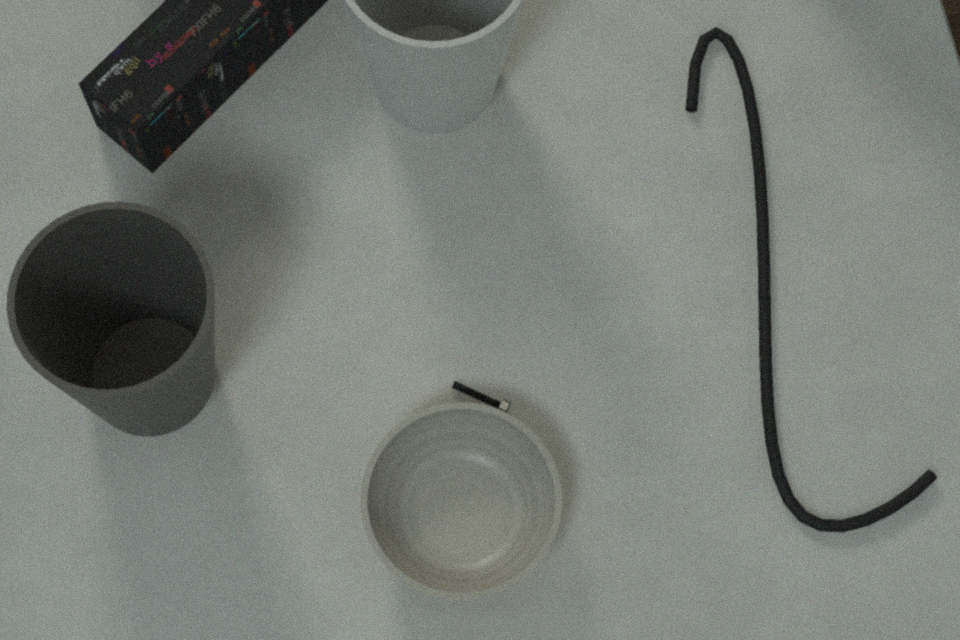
Given 500 mm, is the bowl @ (461, 501) nearer the camera than that? Return a boolean.
Answer:
False
how far away is the bolt @ (482, 397) from the camera in this shot
Use a full sentence.
Answer:
The estimated depth of the bolt @ (482, 397) from the camera is 812 mm.
What depth does the camera see the cup @ (118, 315) at? Use a full sentence.
Answer:
The cup @ (118, 315) appears at a camera distance of 810 mm.
What depth does the camera see the spot at (550, 457) at? Use a full sentence.
Answer:
The camera sees the spot at (550, 457) at a depth of 781 mm.
Who's closer to the camera, the spot at (198, 88) or the spot at (187, 351)? Use a full sentence.
Answer:
In the comparison between the spot at (198, 88) and the spot at (187, 351), the closer to the camera is the spot at (187, 351).
